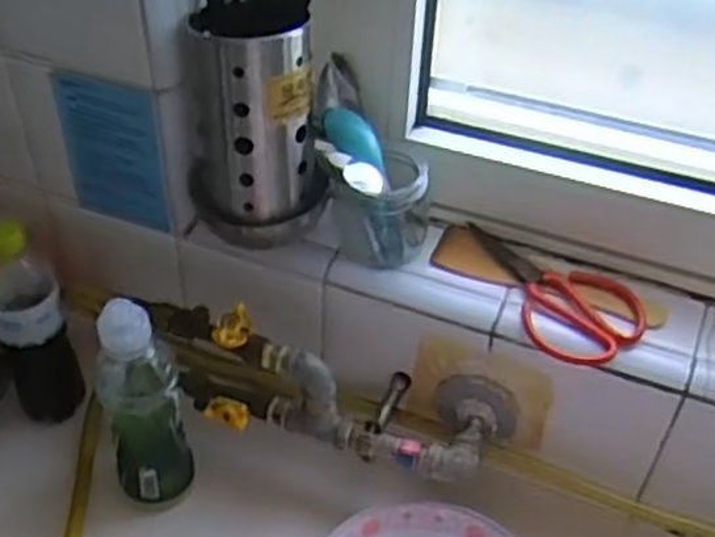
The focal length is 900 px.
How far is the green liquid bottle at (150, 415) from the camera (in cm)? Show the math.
Edges: (118, 298), (162, 507)
Physical size ≈ 18.3 cm
Size in pixels = √((162 - 118)² + (507 - 298)²) = 214 px
Depth = focal length × physical size / size in pixels = 900 × 18.3 / 214 = 77.0 cm
